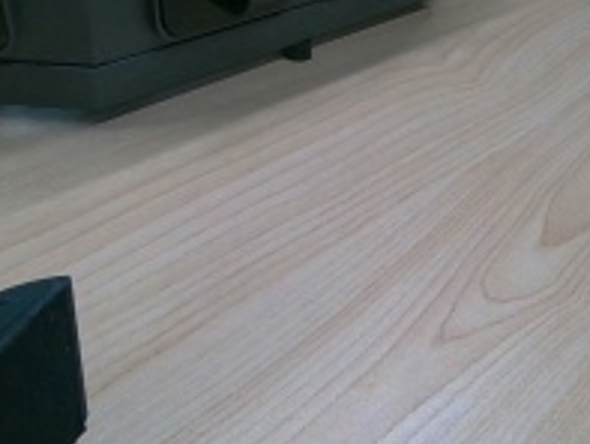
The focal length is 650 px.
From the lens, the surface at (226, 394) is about 18.6 cm away.
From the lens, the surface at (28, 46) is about 28.0 cm away.
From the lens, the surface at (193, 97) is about 32.9 cm away.
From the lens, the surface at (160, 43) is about 30.6 cm away.
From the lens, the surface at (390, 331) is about 20.9 cm away.
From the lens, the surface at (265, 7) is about 34.0 cm away.
